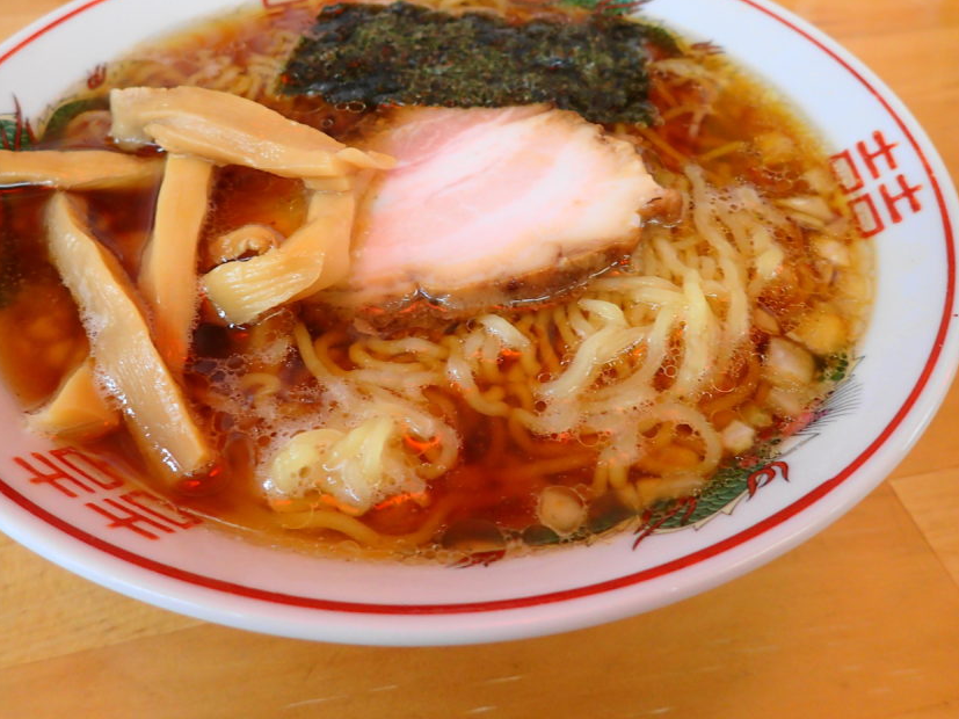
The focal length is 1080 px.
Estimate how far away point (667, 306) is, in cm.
20.3
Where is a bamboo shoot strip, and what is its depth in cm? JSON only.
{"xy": [128, 353], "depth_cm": 18.0}
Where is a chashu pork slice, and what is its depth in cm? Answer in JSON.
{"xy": [492, 212], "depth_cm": 21.7}
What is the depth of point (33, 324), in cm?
19.2
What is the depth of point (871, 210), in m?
0.212
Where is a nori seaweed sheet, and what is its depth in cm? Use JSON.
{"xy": [476, 63], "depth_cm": 25.5}
